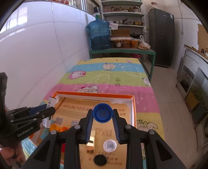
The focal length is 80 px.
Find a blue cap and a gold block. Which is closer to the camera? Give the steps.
Blue cap: at (103, 112), depth ~ 12.3 cm
Gold block: at (91, 141), depth ~ 15.3 cm
Comparison: 12.3 < 15.3
Closer: blue cap
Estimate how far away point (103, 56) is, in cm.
108.7
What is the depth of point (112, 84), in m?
0.34
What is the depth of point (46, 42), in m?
0.30
